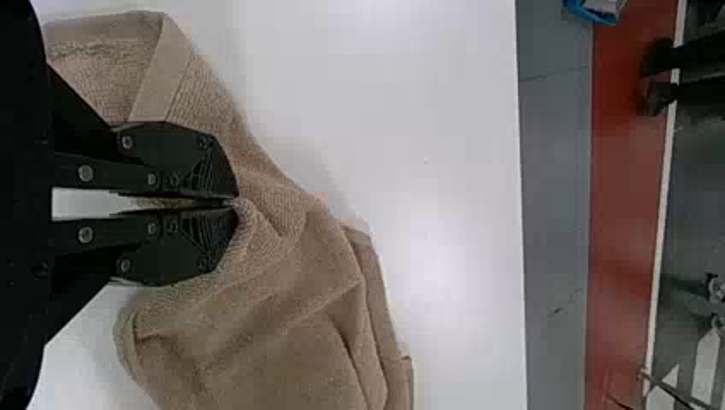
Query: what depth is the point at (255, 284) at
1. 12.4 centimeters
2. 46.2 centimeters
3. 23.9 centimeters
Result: 3
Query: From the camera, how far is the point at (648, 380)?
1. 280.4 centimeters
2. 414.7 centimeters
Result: 1
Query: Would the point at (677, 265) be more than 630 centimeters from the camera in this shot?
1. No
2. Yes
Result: 1
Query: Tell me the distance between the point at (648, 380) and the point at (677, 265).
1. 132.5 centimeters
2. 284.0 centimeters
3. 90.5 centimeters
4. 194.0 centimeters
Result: 3
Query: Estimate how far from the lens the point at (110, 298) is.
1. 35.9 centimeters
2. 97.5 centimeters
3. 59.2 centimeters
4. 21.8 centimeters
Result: 4
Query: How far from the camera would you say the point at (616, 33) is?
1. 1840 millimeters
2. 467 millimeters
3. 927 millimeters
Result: 1
